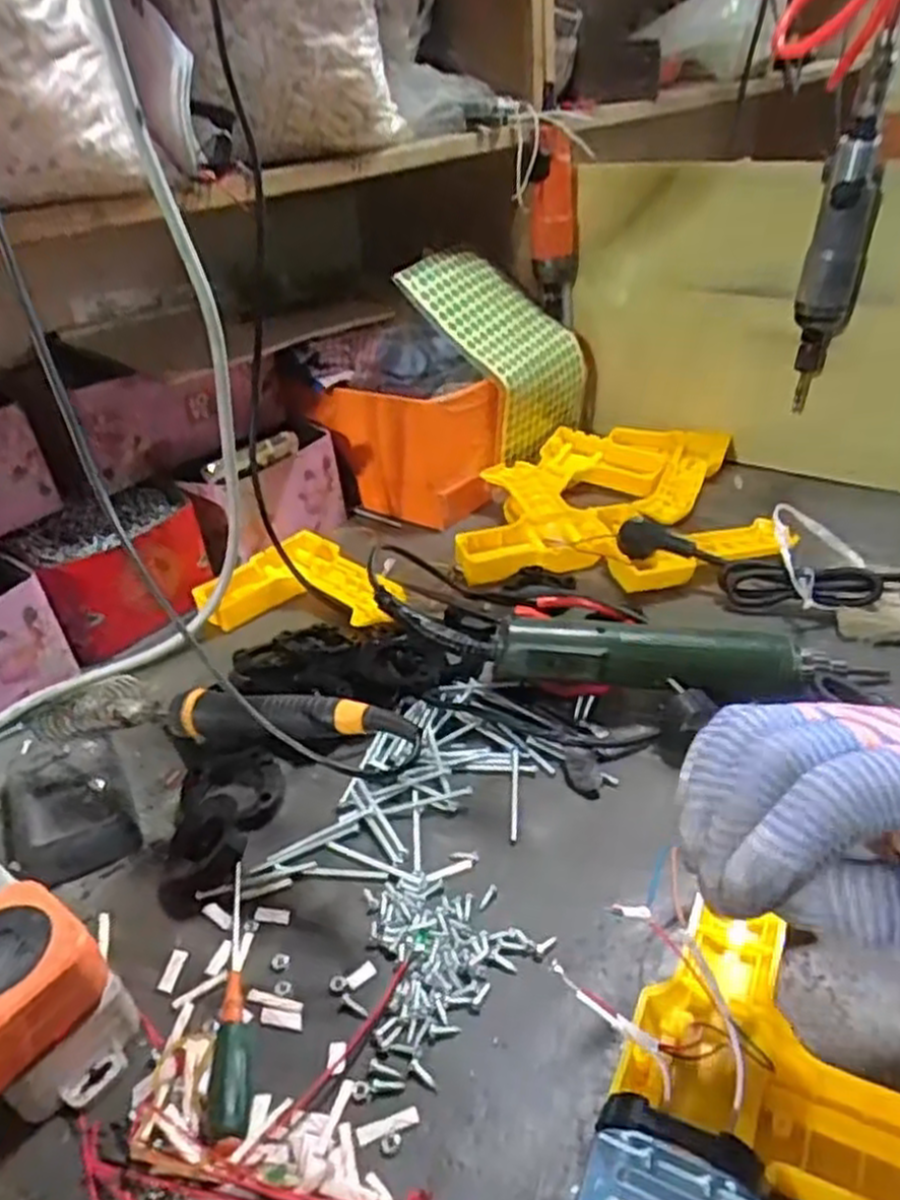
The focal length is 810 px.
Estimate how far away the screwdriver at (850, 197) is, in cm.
65.9
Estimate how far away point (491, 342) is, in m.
0.74
